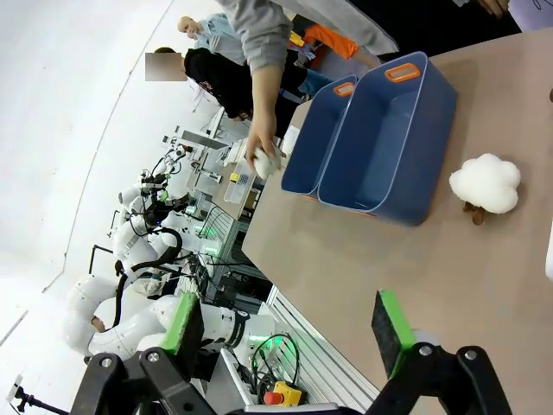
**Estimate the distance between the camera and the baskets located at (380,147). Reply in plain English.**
About 590 millimetres.

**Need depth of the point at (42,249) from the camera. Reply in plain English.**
About 3279 millimetres from the camera.

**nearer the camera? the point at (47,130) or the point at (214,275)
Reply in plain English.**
Pretty sure it's the point at (214,275).

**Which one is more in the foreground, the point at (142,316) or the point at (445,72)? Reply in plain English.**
Closer: the point at (445,72)

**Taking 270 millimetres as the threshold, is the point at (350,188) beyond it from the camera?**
Yes.

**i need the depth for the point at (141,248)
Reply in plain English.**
The camera is 1025 millimetres from the point at (141,248).

